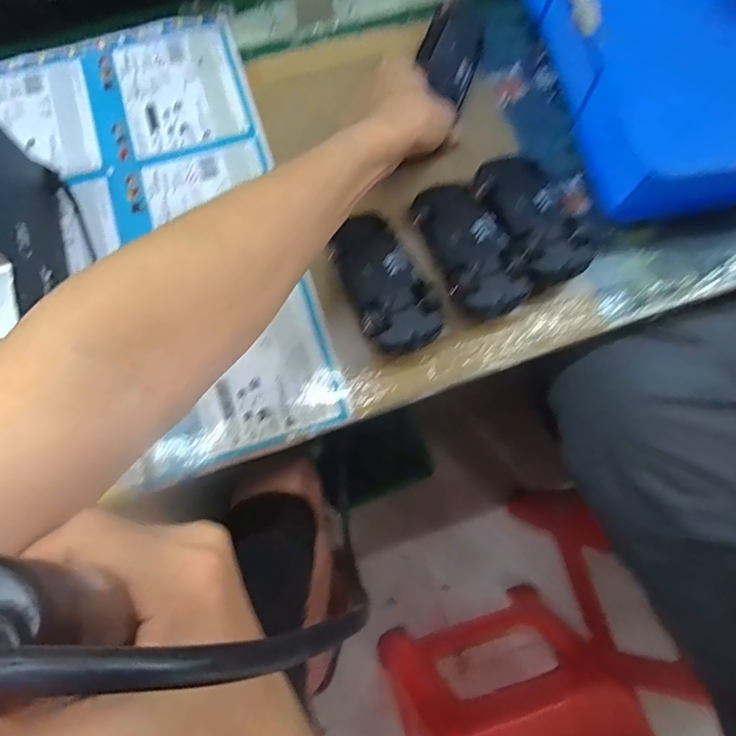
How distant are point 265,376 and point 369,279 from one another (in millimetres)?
117

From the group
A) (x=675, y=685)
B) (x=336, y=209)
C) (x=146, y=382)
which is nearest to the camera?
(x=146, y=382)

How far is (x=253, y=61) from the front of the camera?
1.593 feet

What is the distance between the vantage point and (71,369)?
0.20m

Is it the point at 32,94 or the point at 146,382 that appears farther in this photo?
the point at 32,94

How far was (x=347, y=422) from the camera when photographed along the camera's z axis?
1.297 ft

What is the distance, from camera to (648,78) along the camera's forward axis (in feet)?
1.62

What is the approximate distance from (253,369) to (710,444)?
0.41 meters

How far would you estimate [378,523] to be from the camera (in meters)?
1.11

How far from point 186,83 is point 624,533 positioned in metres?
0.62

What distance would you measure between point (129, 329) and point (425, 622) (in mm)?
997

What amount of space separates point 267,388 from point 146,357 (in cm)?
18.3

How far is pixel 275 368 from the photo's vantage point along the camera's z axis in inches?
15.80

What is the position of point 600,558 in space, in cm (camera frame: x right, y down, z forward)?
(39.9, 32.8, 83.0)

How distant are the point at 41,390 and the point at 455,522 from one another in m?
1.00

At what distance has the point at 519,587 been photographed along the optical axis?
3.265 feet

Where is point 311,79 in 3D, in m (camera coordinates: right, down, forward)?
(-0.055, -0.279, 0.467)

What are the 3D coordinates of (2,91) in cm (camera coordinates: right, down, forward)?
(-36.0, -27.2, 47.4)

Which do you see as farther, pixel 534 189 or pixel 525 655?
pixel 525 655

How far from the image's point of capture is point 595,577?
2.736 ft

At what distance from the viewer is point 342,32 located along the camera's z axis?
19.66 inches

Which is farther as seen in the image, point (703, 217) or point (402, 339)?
point (703, 217)

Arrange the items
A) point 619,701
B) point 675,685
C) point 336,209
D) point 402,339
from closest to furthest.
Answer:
point 336,209
point 402,339
point 619,701
point 675,685
